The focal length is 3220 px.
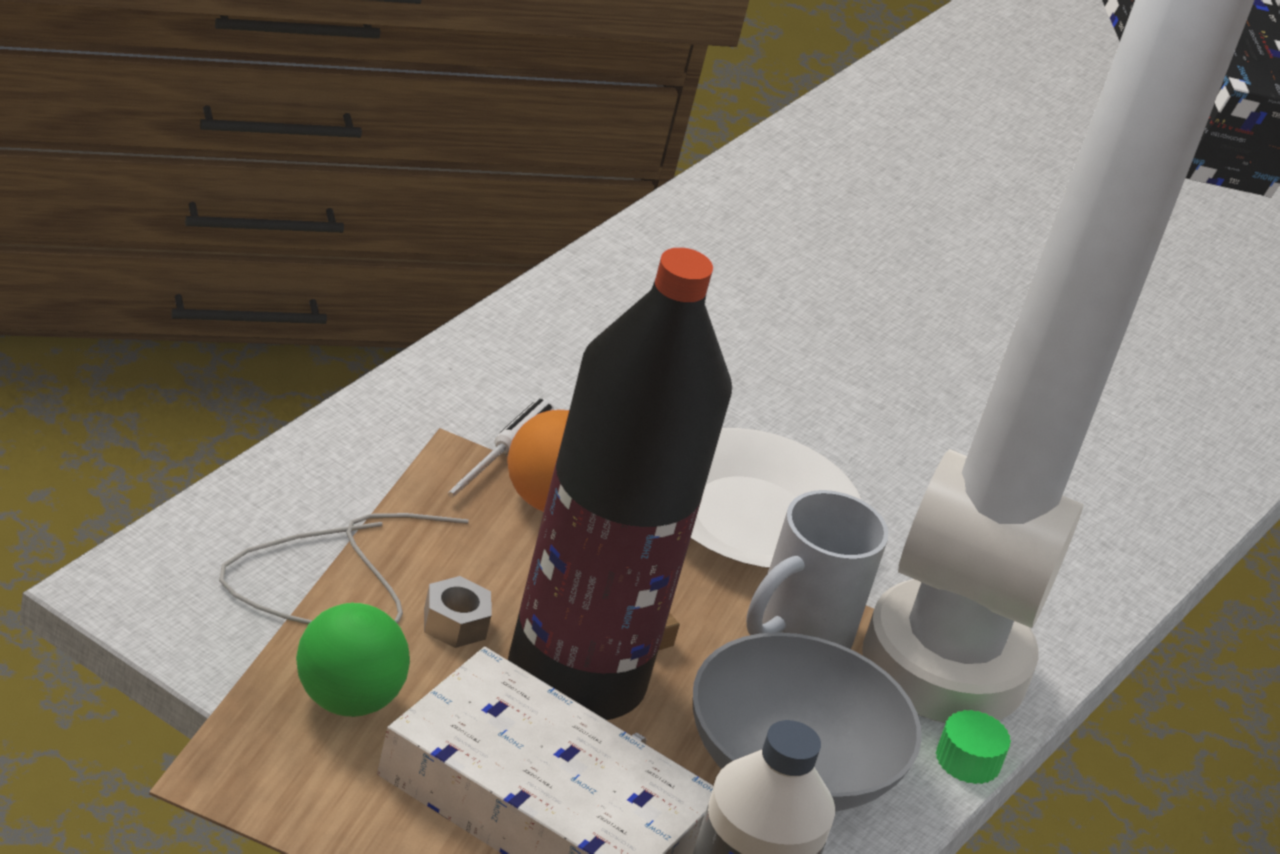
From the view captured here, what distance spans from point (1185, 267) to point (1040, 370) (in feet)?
2.07

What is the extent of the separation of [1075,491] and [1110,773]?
1.09 m

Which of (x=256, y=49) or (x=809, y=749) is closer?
(x=809, y=749)

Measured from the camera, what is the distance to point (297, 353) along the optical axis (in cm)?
353.2

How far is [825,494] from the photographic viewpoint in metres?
2.02

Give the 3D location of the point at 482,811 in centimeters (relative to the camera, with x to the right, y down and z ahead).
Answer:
(-9.0, 21.9, 183.2)

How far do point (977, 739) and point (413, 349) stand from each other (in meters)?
0.49

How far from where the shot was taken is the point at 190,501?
2.03m

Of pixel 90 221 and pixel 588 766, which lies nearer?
pixel 588 766

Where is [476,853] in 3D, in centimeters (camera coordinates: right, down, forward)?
(-9.3, 24.3, 183.5)

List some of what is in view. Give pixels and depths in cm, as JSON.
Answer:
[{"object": "bowl", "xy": [816, 696], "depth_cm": 198.3}, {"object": "box", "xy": [538, 769], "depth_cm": 184.3}]

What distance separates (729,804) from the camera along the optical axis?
175.0 cm

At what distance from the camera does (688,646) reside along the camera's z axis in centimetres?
201.6

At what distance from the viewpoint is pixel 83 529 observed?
3.23 metres

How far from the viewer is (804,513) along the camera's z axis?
2025 mm

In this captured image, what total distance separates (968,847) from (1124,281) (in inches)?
53.40

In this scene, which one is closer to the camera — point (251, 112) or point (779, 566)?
point (779, 566)

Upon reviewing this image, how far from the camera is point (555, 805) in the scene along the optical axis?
182.2 cm
